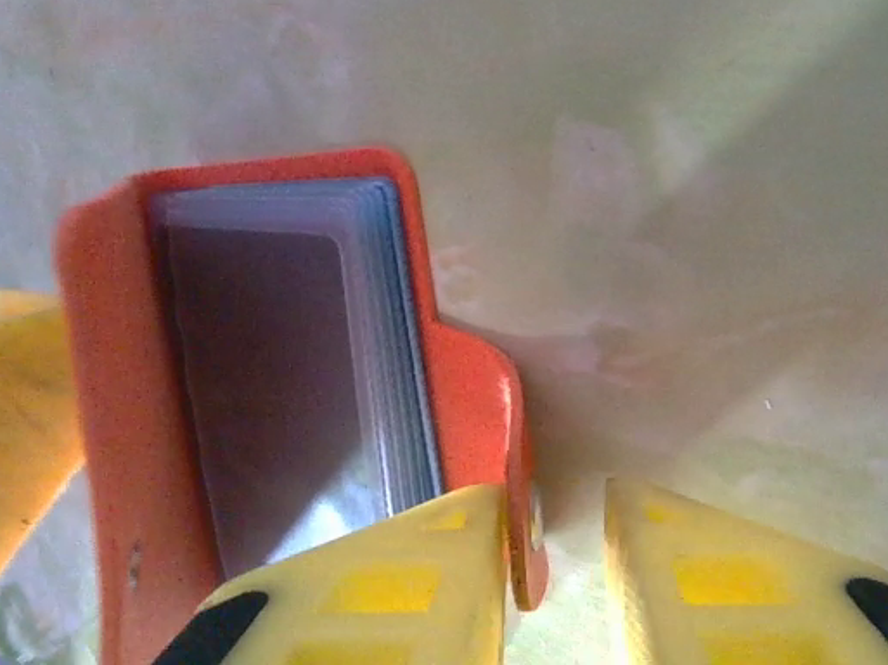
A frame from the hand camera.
Input: whats the distance to the card holder at [125, 407] from the gripper fingers
(Unit: centimeters)
Output: 8.2 cm
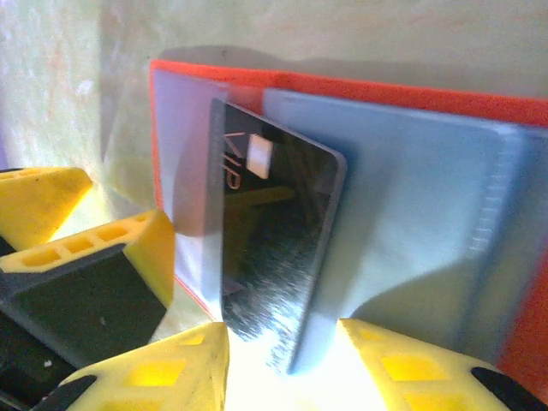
Input: whats the distance to the black credit card at [267, 244] from the gripper fingers
(Unit: centimeters)
Output: 2.9 cm
